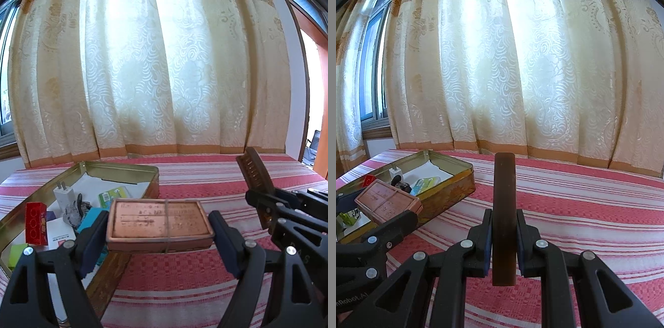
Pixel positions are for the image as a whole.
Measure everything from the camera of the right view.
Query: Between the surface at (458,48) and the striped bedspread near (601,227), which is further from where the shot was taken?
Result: surface at (458,48)
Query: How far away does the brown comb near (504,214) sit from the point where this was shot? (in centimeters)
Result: 9.9
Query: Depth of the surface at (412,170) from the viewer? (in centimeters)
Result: 36.4
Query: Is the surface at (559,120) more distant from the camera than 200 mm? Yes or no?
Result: yes
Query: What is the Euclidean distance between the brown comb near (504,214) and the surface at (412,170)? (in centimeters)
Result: 35.6
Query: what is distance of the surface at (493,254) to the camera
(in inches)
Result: 3.5
